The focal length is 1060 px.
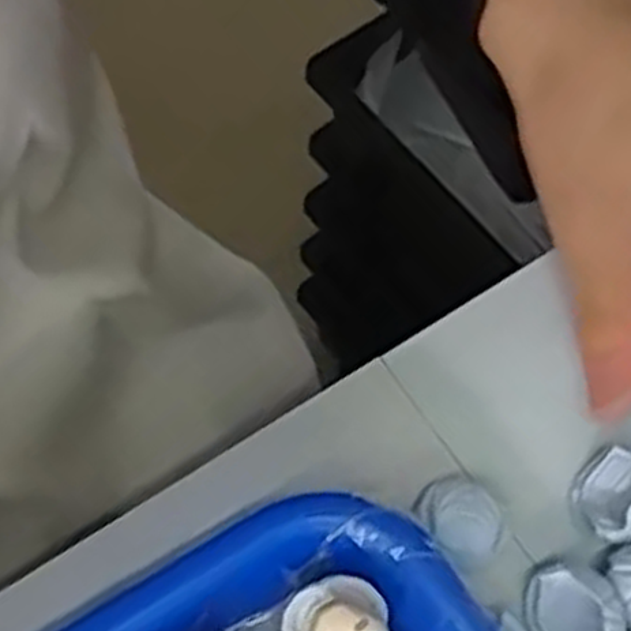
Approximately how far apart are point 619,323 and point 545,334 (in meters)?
0.02

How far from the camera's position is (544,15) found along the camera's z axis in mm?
288

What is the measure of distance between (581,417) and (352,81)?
496mm

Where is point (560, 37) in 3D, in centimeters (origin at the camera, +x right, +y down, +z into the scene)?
(6.4, -7.2, 28.6)

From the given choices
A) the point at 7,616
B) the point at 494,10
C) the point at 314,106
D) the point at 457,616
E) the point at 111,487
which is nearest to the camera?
the point at 457,616

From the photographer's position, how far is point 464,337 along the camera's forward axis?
290mm

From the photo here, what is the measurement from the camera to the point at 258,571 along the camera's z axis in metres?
0.24

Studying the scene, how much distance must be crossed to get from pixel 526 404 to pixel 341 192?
533 mm

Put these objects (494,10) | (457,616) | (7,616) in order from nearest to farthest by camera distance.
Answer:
1. (457,616)
2. (7,616)
3. (494,10)

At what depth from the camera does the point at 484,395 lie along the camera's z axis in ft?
0.93

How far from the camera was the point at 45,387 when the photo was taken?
1.184ft

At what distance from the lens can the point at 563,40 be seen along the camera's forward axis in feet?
0.94

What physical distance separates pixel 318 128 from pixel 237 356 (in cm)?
41.1

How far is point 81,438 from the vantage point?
364 mm

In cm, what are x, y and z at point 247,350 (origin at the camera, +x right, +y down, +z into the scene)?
(-2.8, 1.5, 42.6)

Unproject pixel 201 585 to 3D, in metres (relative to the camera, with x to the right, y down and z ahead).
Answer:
(-0.026, 0.062, 0.238)

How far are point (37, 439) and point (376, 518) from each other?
0.513 feet

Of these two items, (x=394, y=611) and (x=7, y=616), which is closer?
(x=394, y=611)

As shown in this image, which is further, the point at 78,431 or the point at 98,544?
the point at 78,431

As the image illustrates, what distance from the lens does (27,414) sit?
1.157 feet

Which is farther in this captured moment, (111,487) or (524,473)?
(111,487)

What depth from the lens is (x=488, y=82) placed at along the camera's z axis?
0.32 m

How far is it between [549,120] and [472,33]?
39 millimetres
